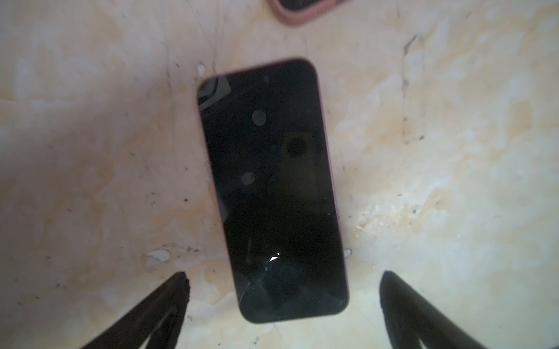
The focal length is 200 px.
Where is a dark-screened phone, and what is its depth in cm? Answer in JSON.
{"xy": [272, 193], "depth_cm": 12.6}
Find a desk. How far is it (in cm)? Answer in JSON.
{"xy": [453, 151], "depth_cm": 11.8}
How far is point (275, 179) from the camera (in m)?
0.125
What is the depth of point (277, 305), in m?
0.133
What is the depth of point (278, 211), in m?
0.127
